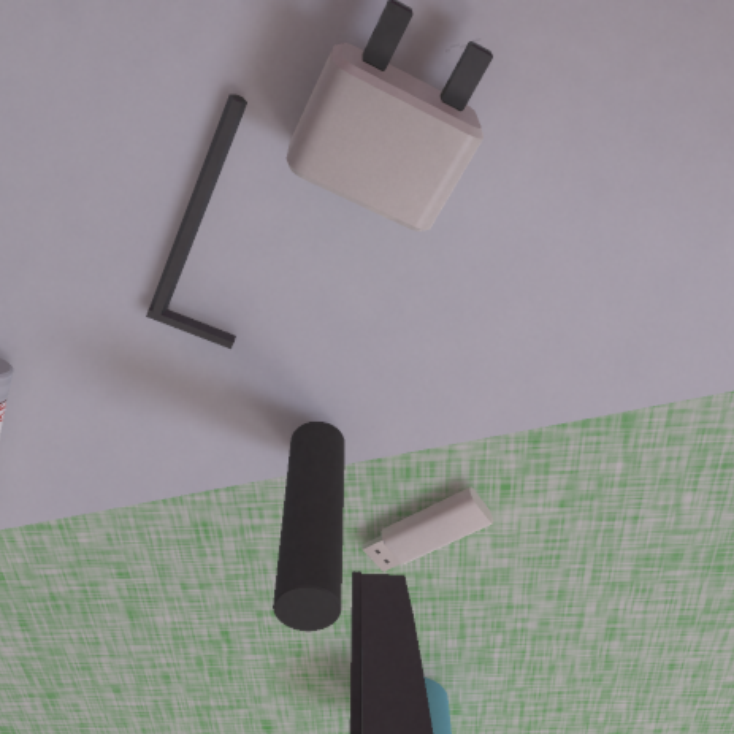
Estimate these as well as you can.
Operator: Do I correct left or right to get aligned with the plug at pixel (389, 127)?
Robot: Right.
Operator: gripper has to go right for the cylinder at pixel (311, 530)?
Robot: Yes.
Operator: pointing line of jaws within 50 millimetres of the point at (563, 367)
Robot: No.
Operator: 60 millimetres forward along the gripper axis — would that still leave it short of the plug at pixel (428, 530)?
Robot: Yes.
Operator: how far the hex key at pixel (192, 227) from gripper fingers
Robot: Roughly 132 millimetres.
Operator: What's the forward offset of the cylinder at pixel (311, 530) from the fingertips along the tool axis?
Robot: Roughly 81 millimetres.
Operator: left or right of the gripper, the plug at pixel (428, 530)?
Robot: Right.
